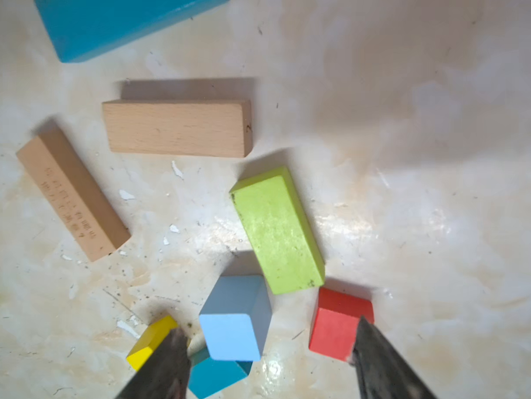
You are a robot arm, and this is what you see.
Query: Comparing the gripper with the light blue cube at pixel (x=236, y=311), is the gripper the one farther to the right?
A) Yes
B) No
Result: A
Query: Is the green bar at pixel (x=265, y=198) misaligned with the gripper's pointing axis by more than 30 mm?
A) No
B) Yes
Result: A
Query: Up or down in the image: which way must the green bar move to reach the light blue cube at pixel (x=236, y=311)?
A) up
B) down
Result: B
Query: Is the yellow cube at pixel (x=149, y=336) within 68 mm of the gripper fingertips along a straight line?
A) No
B) Yes
Result: A
